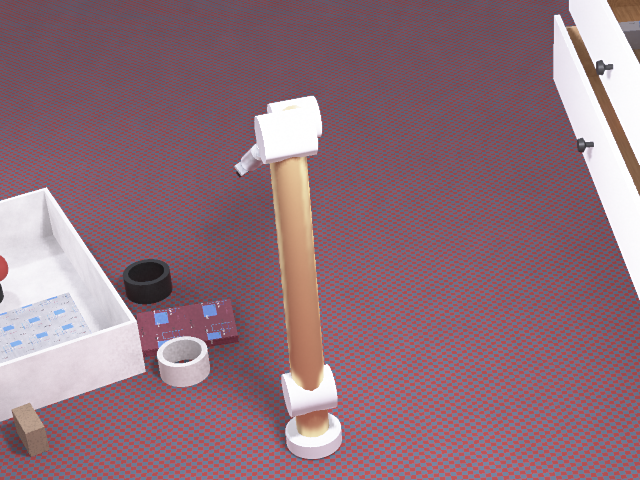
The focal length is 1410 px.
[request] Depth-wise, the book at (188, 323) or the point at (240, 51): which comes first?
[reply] Looks like the book at (188, 323).
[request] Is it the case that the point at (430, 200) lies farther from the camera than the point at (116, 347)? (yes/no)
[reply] yes
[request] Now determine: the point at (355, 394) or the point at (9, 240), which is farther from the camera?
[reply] The point at (9, 240) is the farther one.
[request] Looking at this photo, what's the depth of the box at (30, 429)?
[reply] The box at (30, 429) sits about 2.52 m away.
